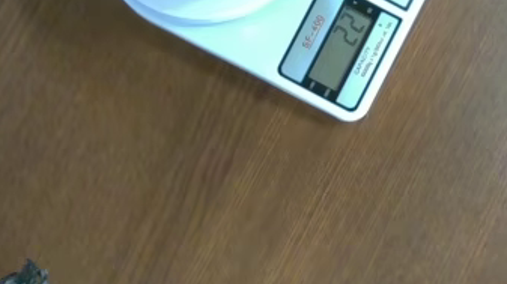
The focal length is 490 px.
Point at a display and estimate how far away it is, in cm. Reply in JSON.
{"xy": [352, 24], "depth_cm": 30.8}
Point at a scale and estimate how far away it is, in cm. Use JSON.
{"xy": [306, 26], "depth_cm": 30.7}
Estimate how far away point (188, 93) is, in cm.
33.1
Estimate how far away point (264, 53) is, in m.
0.306
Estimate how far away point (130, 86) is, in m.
0.334
